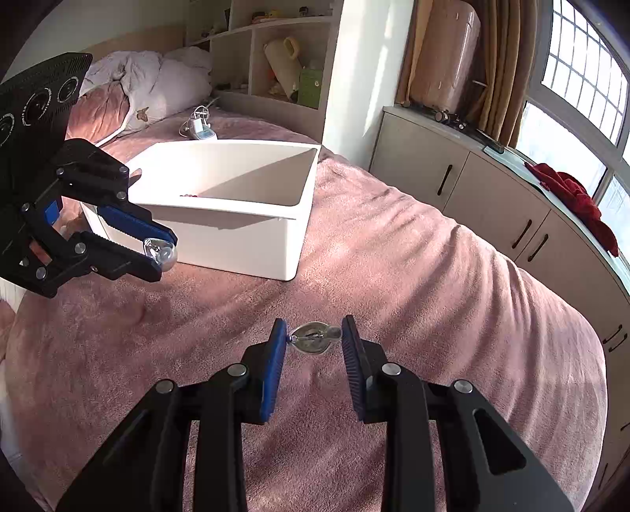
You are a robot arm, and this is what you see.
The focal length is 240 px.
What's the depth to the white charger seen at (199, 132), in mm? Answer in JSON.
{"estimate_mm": 564}

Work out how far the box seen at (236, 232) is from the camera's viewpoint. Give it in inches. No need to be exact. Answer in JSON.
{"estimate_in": 9}

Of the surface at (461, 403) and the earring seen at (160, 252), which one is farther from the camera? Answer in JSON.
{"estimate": "earring seen at (160, 252)"}

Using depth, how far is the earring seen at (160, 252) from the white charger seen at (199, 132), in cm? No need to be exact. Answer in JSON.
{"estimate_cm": 63}

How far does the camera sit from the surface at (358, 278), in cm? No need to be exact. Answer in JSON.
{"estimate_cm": 27}

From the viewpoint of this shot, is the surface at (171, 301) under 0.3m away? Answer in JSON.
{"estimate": true}

